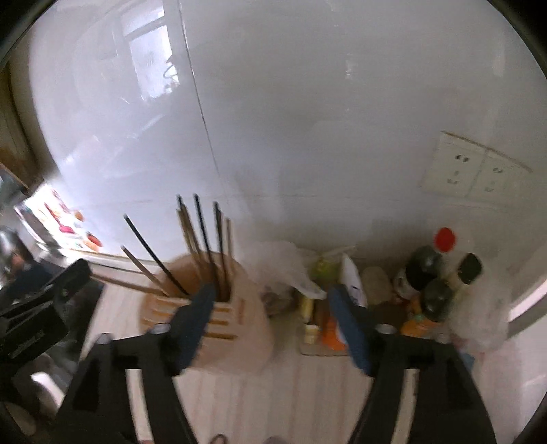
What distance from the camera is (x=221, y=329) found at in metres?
0.190

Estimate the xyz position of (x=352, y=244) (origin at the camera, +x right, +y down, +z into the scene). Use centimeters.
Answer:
(12.2, 1.7, 32.6)

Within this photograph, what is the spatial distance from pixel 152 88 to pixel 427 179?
346 mm

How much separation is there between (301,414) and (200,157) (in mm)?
414

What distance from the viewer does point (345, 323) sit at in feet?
0.290

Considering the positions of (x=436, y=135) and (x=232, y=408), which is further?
(x=232, y=408)

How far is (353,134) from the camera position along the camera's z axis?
0.193 m

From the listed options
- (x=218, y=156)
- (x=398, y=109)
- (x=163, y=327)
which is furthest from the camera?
(x=218, y=156)

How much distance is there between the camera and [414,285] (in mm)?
279

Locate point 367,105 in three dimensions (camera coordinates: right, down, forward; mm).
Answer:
(88, -125, 165)

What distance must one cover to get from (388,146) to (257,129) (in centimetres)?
14.3

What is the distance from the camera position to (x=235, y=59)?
14.5cm

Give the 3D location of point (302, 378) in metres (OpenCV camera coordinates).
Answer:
(0.043, 0.247, 0.297)

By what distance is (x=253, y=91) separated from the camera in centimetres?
16.9

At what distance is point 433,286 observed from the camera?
9.14 inches

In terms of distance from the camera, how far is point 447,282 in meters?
0.218

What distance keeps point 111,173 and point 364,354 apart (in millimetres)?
383

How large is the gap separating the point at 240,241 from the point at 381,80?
0.301 meters

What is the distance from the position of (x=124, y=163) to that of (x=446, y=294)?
0.493 m

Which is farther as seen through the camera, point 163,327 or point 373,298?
point 373,298

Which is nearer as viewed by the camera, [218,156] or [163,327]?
[163,327]

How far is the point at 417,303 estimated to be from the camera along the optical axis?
25.4 centimetres

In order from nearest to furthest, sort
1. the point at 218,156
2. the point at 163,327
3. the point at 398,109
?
the point at 163,327, the point at 398,109, the point at 218,156
